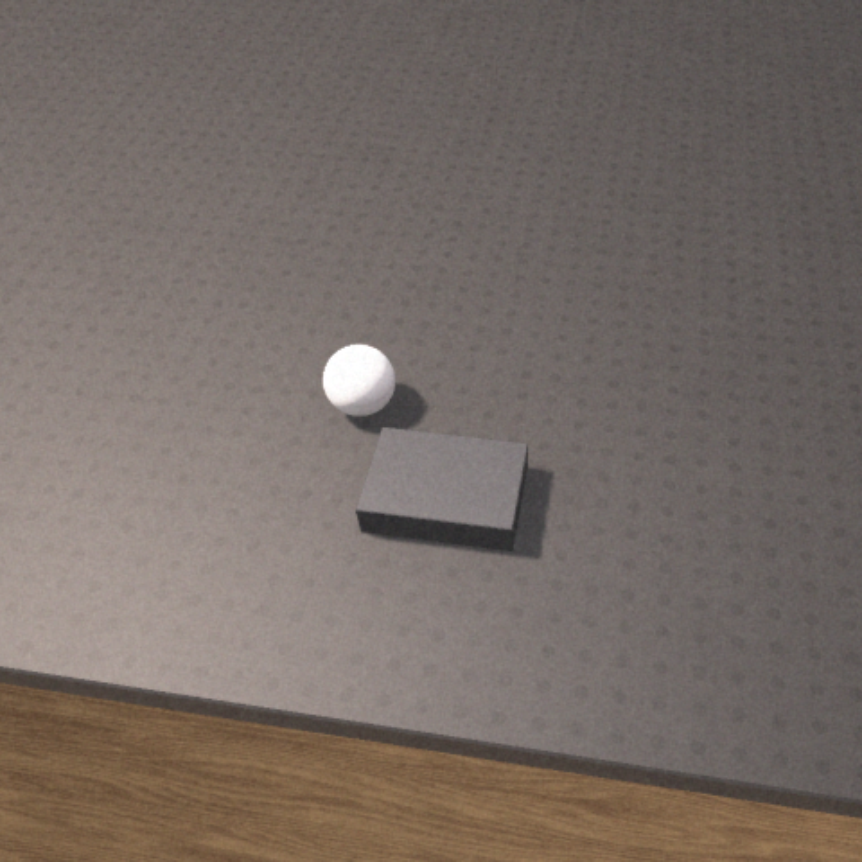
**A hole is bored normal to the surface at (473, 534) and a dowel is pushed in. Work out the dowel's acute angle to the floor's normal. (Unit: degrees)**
89 deg

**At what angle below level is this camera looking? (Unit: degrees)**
50 deg

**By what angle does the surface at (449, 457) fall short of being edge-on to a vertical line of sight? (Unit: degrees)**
90 deg

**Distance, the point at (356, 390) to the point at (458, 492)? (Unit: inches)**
5 inches

